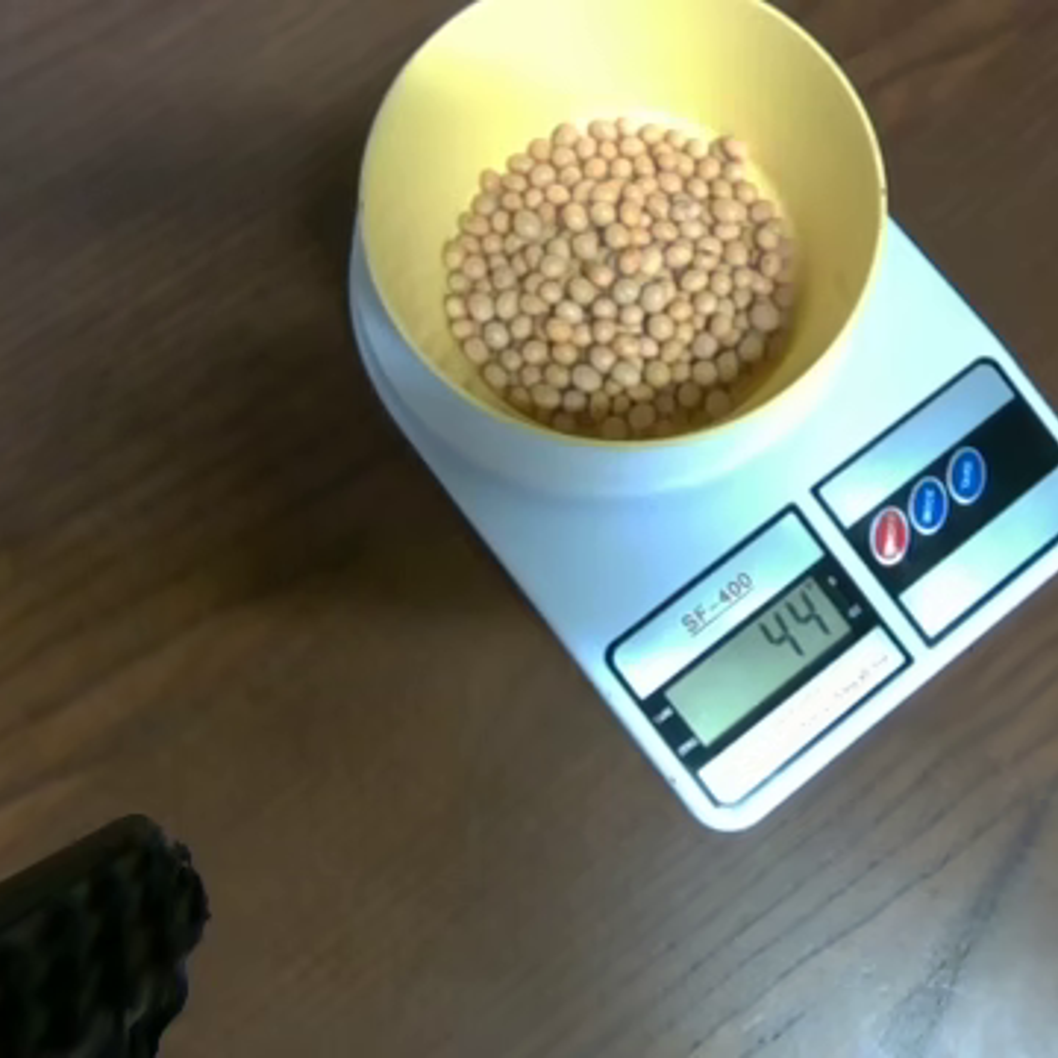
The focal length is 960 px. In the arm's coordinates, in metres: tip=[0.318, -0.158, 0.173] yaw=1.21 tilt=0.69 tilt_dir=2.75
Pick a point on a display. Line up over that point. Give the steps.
Display: pixel (721, 689)
Where the gripper would land: (626, 797)
Error right in the image ≈ 0.025 m
Error up in the image ≈ 0.030 m
Image right, in the arm's axes = (cos(yaw), sin(yaw)) = (cos(1.21), sin(1.21)) = (0.353, 0.936)
Image up, in the arm's axes = (-sin(yaw), cos(yaw)) = (-0.936, 0.353)
Move = error right * image right + error up * image up = 0.025 * (0.353, 0.936) + 0.030 * (-0.936, 0.353) = (-0.019, 0.034) m
Goal = tip + move = (0.318, -0.158) + (-0.019, 0.034) = (0.299, -0.124) m
Distance to move = sqrt((-0.019)^2 + 0.034^2) = 0.039 m
Lined up before the move (within 0.02 m)? 0.039 >= 0.02, so no
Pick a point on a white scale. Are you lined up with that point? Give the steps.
White scale: pixel (833, 568)
Where the gripper would land: (626, 797)
Error right in the image ≈ 0.056 m
Error up in the image ≈ 0.063 m
Image right, in the arm's axes = (cos(yaw), sin(yaw)) = (cos(1.21), sin(1.21)) = (0.353, 0.936)
Image up, in the arm's axes = (-sin(yaw), cos(yaw)) = (-0.936, 0.353)
Move = error right * image right + error up * image up = 0.056 * (0.353, 0.936) + 0.063 * (-0.936, 0.353) = (-0.039, 0.075) m
Goal = tip + move = (0.318, -0.158) + (-0.039, 0.075) = (0.279, -0.083) m
Distance to move = sqrt((-0.039)^2 + 0.075^2) = 0.085 m
Lined up (within 0.02 m)? 0.085 >= 0.02, so no
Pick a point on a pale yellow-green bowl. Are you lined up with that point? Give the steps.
Pale yellow-green bowl: pixel (709, 69)
Where the gripper would land: (626, 797)
Error right in the image ≈ 0.018 m
Error up in the image ≈ 0.184 m
Image right, in the arm's axes = (cos(yaw), sin(yaw)) = (cos(1.21), sin(1.21)) = (0.353, 0.936)
Image up, in the arm's axes = (-sin(yaw), cos(yaw)) = (-0.936, 0.353)
Move = error right * image right + error up * image up = 0.018 * (0.353, 0.936) + 0.184 * (-0.936, 0.353) = (-0.166, 0.082) m
Goal = tip + move = (0.318, -0.158) + (-0.166, 0.082) = (0.152, -0.076) m
Distance to move = sqrt((-0.166)^2 + 0.082^2) = 0.185 m
Lined up (within 0.02 m)? 0.185 >= 0.02, so no
